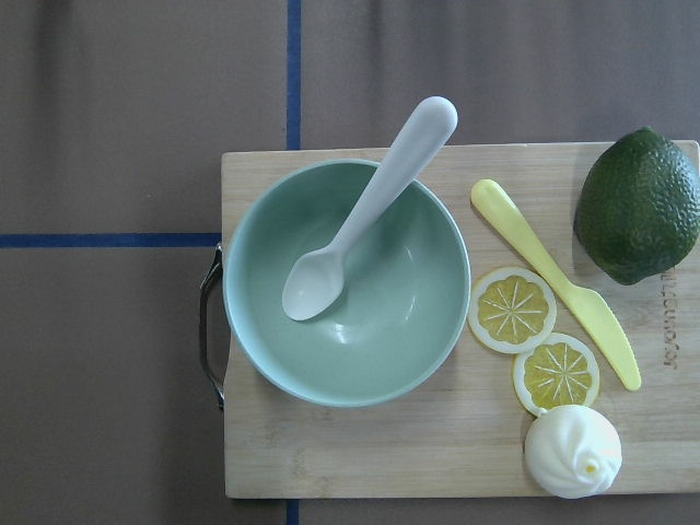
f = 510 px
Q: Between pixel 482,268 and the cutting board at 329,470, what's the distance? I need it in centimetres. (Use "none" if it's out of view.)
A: About 17.3 cm
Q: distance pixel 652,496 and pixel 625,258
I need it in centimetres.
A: About 17.9 cm
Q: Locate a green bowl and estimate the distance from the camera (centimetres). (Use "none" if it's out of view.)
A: 361,327, 32.3 cm
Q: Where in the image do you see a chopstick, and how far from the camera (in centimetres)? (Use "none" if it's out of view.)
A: none
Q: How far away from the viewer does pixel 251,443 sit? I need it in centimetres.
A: About 34.6 cm
